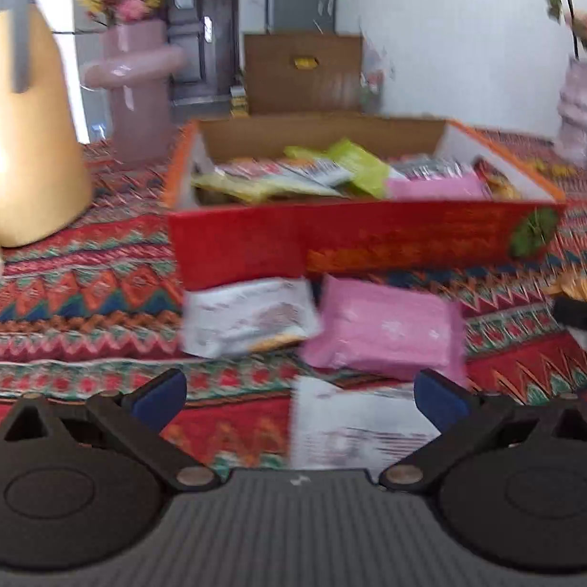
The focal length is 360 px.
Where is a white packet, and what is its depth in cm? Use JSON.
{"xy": [248, 314], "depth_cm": 21.4}
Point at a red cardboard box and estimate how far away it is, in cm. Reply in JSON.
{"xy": [353, 243], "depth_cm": 23.4}
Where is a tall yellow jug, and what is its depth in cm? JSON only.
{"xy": [14, 123], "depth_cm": 22.4}
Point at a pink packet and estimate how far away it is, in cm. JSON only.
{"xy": [386, 329], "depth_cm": 20.1}
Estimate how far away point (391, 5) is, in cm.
150.3
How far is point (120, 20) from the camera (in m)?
0.295
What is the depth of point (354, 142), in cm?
41.7
